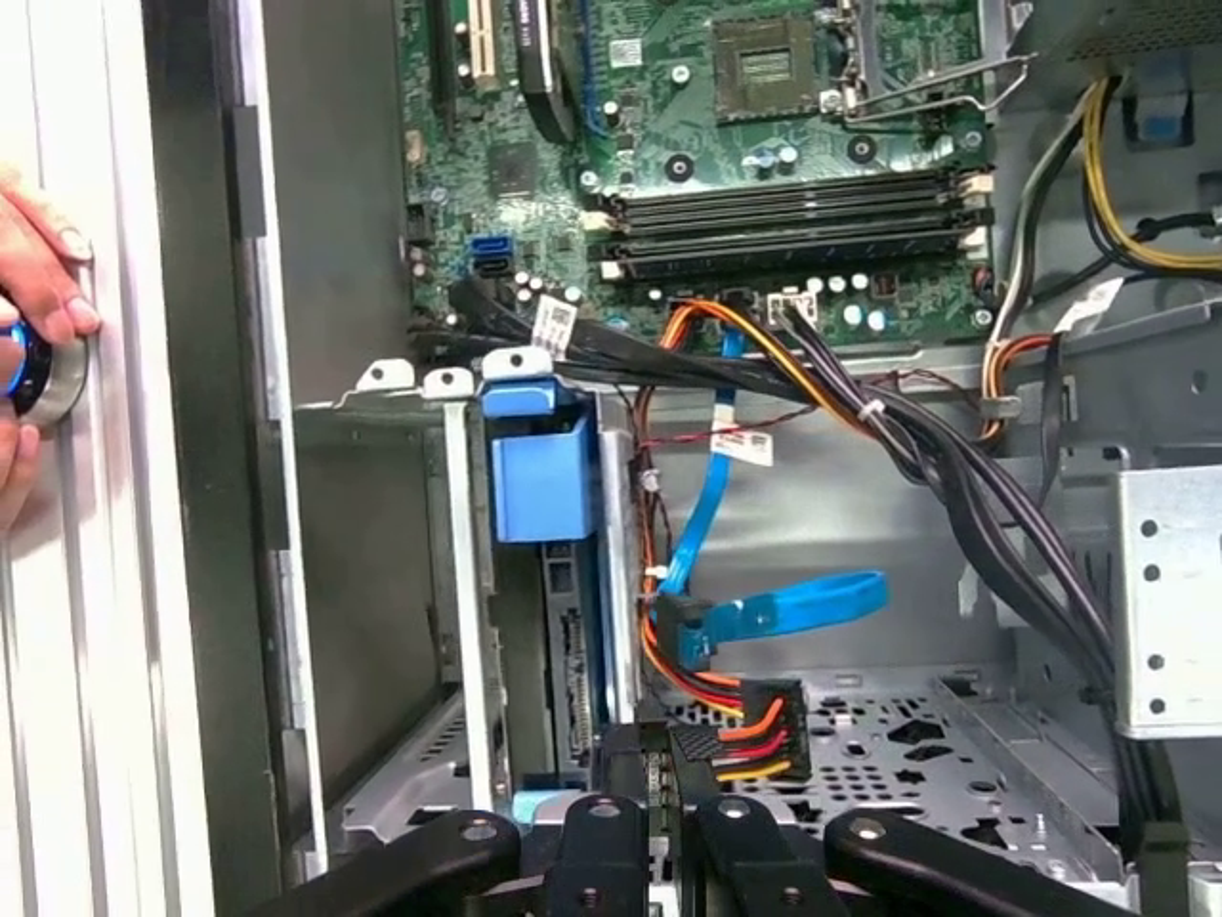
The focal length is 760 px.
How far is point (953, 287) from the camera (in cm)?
31.0
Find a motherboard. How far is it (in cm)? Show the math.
Pixel: (617, 157)
Opposite edges: (409, 172), (988, 172)
Size in pixels = 988 − 409 = 579 px
Actual size ≈ 24.1 cm
Distance = focal length × actual size ÷ size in pixels = 760 × 24.1 ÷ 579 = 31.6 cm
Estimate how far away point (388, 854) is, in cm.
10.0
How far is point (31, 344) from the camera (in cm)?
34.8
